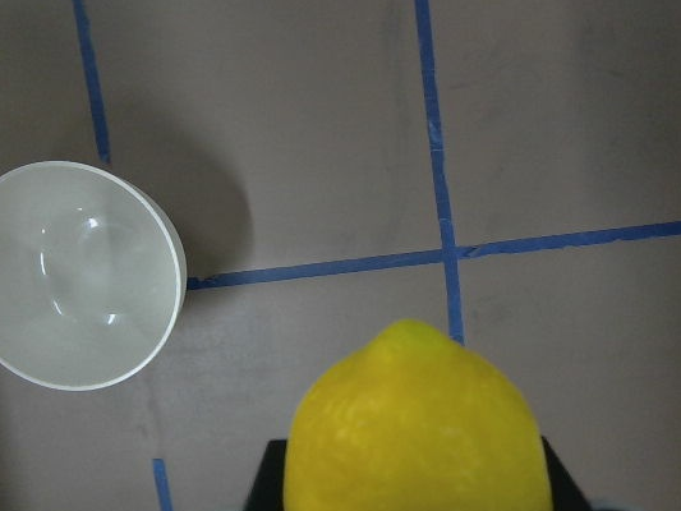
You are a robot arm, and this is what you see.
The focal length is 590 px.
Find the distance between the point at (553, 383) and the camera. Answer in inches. roughly 17.5 inches
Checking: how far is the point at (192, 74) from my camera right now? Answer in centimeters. roughly 43.0 centimeters
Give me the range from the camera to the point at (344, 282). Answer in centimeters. roughly 44.6 centimeters
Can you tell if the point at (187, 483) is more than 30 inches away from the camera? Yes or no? no
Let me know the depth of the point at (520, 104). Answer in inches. roughly 16.4 inches
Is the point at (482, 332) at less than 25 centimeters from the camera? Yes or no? no
